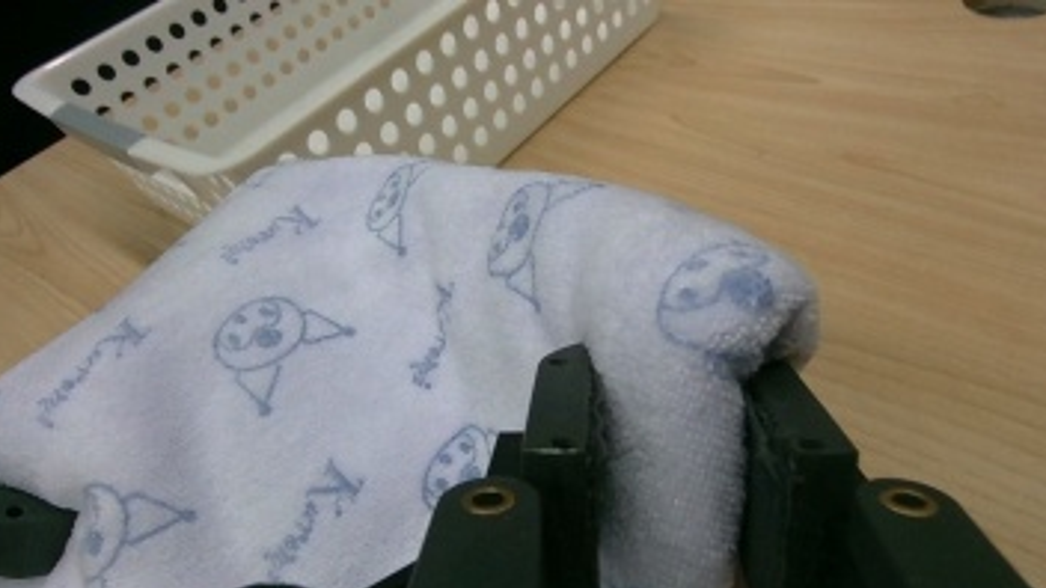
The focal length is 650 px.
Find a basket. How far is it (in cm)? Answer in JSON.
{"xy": [224, 87], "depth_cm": 38.6}
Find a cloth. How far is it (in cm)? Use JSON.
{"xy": [254, 417], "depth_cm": 12.8}
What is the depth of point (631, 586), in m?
0.090
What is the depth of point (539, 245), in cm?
12.0
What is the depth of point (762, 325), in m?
0.087
